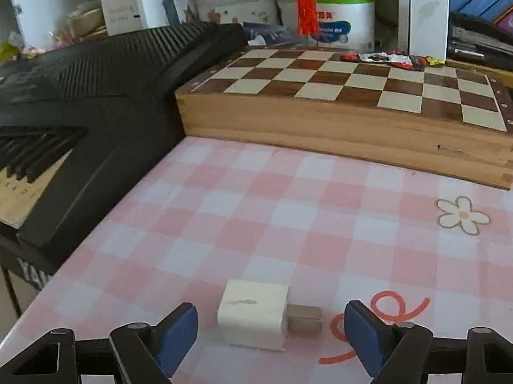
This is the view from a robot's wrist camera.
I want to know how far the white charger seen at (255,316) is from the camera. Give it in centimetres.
roughly 15 centimetres
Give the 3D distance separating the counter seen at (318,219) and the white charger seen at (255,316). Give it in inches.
roughly 4 inches
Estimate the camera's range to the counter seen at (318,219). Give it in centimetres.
roughly 22 centimetres
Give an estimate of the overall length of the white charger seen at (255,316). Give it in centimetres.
roughly 5 centimetres
